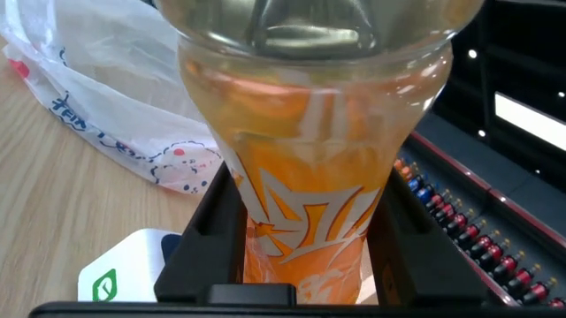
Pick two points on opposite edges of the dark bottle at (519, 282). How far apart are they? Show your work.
Real span ~ 26.6 cm
Edges: (509, 293), (537, 264)
Span in the image = sqrt((537 - 509)**2 + (293 - 264)**2) = 40 px
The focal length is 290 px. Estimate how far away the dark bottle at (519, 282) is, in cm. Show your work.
Depth = focal length * real span / span in the image = 290 * 26.6 / 40 = 192.8 cm
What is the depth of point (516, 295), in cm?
176.9
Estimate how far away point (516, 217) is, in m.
1.99
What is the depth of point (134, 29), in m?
0.40
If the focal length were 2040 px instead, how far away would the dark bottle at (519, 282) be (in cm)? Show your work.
Depth = focal length * real span / span in the image = 2040 * 26.6 / 40 = 1356.6 cm
